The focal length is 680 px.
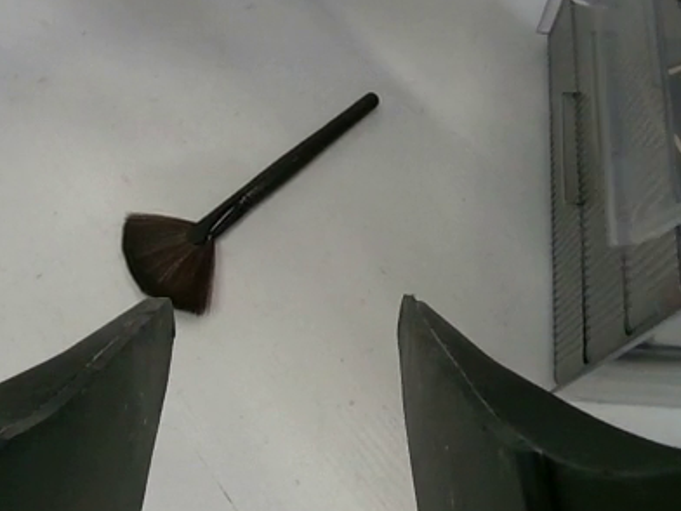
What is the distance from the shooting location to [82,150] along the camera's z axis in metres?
0.434

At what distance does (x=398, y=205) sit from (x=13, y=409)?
344mm

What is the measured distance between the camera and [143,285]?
1.282 ft

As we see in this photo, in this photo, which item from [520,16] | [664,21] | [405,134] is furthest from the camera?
[520,16]

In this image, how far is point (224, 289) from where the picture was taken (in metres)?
0.397

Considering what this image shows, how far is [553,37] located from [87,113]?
0.313m

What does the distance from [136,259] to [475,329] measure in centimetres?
20.0

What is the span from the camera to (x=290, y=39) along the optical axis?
465 mm

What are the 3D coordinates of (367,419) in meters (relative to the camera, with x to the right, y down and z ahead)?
(0.014, 0.088, 0.369)

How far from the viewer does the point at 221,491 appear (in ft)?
1.165

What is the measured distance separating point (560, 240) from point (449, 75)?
138mm

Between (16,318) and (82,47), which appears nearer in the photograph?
(16,318)

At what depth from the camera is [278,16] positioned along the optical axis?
47.4 centimetres

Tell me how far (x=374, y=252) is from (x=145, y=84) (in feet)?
0.643

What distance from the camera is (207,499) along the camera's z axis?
0.354m

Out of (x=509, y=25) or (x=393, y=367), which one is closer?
(x=393, y=367)

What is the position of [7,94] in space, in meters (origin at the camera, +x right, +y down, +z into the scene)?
(-0.227, -0.110, 0.451)

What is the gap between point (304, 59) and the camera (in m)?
0.459

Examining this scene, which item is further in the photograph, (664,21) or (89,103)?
(89,103)

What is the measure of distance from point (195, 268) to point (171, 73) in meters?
0.151

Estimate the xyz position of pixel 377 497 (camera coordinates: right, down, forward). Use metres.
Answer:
(0.019, 0.125, 0.354)

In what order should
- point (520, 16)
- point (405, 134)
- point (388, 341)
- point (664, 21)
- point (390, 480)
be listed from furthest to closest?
point (520, 16), point (405, 134), point (388, 341), point (390, 480), point (664, 21)

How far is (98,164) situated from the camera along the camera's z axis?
43.0 centimetres
